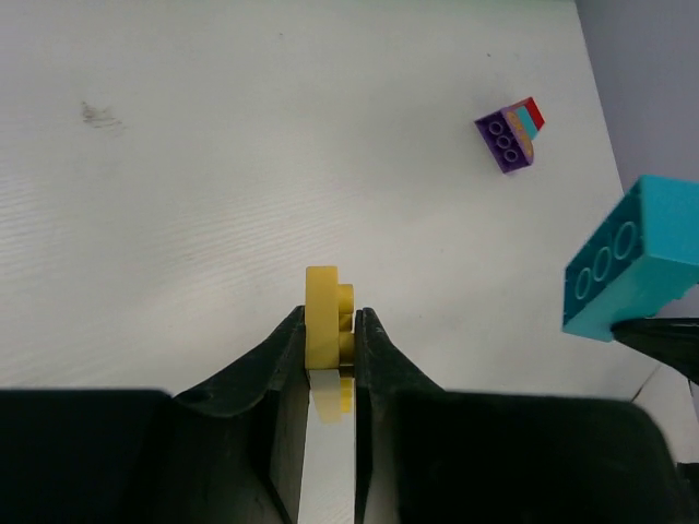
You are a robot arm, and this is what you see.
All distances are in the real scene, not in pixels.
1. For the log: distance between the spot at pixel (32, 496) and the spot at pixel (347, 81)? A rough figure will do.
roughly 14 in
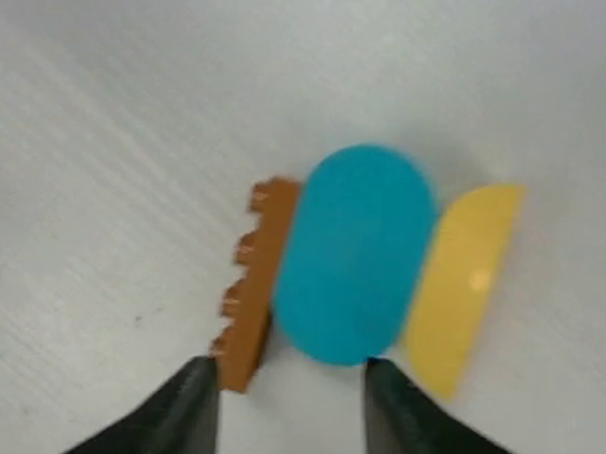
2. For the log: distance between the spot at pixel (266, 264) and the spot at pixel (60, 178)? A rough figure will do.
roughly 3 in
